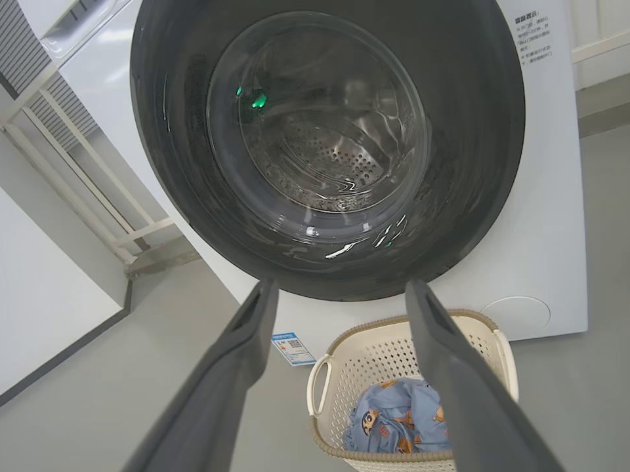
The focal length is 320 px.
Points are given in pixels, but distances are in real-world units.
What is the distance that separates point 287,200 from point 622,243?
66.7 centimetres

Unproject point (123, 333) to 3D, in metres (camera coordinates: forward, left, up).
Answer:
(1.421, 0.820, -0.420)

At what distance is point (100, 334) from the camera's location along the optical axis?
5.097 ft

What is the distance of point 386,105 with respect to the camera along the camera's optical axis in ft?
1.27

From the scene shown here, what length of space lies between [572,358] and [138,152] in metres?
0.74

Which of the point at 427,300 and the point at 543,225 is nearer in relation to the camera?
the point at 427,300

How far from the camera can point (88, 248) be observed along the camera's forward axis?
160.8cm

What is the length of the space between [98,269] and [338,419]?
1.54 meters

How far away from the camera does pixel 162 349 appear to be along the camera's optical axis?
3.751 ft

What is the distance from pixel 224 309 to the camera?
115.3 centimetres

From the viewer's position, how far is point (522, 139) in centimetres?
30.7

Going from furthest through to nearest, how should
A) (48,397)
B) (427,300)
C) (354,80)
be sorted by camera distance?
(48,397), (354,80), (427,300)

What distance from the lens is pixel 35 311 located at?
4.747 ft

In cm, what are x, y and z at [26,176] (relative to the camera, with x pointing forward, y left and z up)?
(146.4, 128.7, 26.9)

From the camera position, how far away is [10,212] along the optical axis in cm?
129.4

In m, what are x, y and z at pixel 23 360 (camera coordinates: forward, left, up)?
(1.498, 1.337, -0.572)

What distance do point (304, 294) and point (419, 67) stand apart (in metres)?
0.37

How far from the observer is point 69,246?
148.0 cm

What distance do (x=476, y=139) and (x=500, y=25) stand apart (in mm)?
105

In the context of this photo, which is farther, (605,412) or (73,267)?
(73,267)

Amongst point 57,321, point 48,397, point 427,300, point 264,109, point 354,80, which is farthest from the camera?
point 57,321

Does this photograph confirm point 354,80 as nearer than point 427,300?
No

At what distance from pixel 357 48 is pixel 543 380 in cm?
54.3
